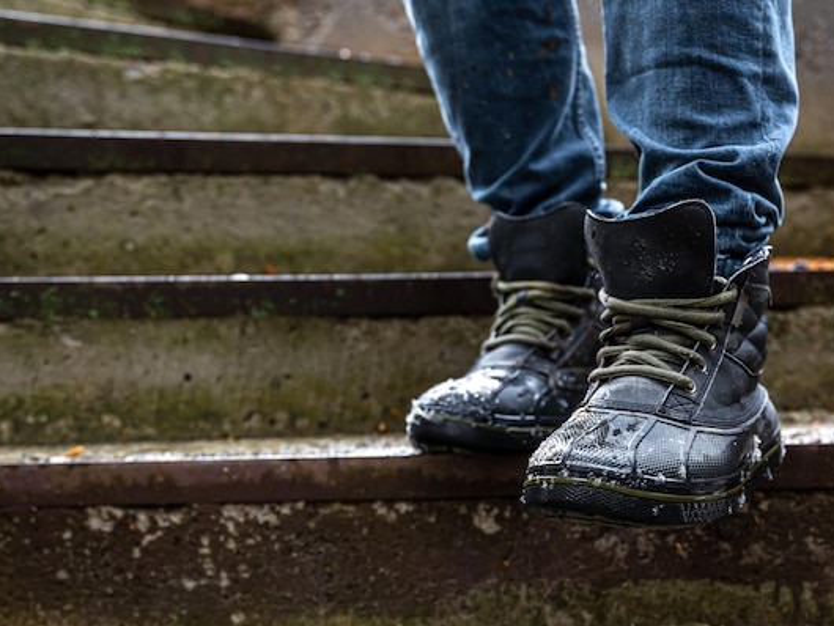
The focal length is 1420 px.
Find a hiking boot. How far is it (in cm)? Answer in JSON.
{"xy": [664, 384], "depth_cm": 105.2}
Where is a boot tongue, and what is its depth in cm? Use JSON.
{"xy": [656, 252], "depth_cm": 104.8}
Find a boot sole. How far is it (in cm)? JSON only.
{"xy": [644, 497], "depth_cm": 100.1}
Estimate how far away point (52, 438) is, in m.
1.375
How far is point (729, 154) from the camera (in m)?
1.044
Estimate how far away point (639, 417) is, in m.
1.038
